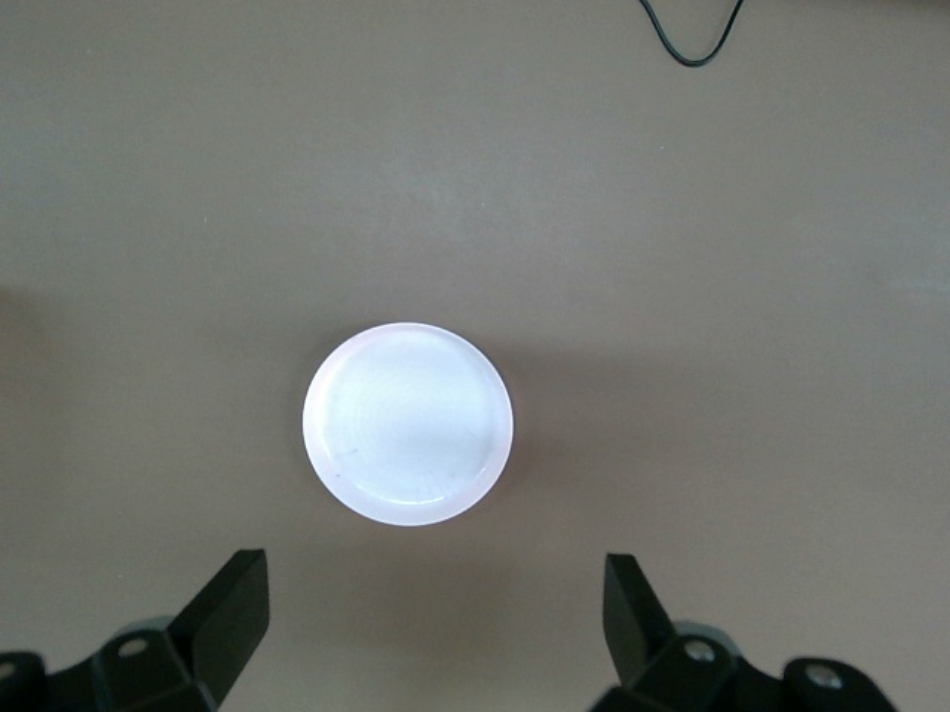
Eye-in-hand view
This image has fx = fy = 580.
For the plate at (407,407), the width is 18 centimeters.
